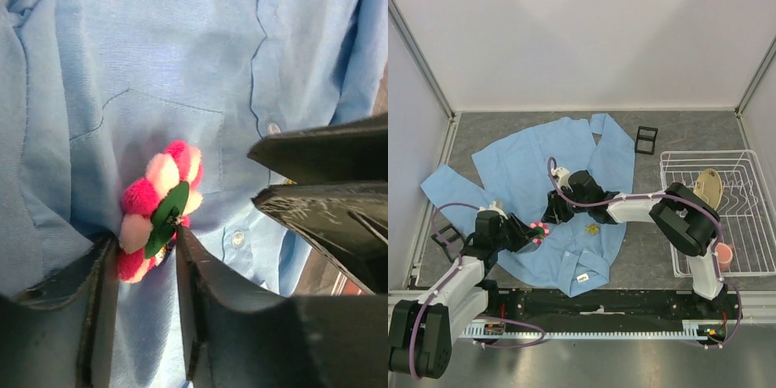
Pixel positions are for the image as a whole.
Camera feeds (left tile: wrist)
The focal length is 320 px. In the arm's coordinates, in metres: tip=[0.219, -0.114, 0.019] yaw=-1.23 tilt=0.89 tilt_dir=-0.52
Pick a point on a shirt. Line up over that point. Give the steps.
Shirt: pixel (155, 65)
Where the gripper would land: (147, 234)
Offset right in the picture ≈ 0.014 m
Offset up in the picture ≈ 0.075 m
Picture right, in the arm's axes = (cos(yaw), sin(yaw)) = (cos(-1.23), sin(-1.23)) = (0.334, -0.942)
Picture up, in the arm's axes = (-sin(yaw), cos(yaw)) = (0.942, 0.334)
Move = offset right × picture right + offset up × picture up = 0.014 × (0.334, -0.942) + 0.075 × (0.942, 0.334) = (0.075, 0.012) m
Target = tip + move = (0.219, -0.114) + (0.075, 0.012) = (0.294, -0.102) m
Length of the move = √(0.075² + 0.012²) = 0.076 m
Already lined up (within 0.02 m)? 0.076 ≥ 0.02, so no
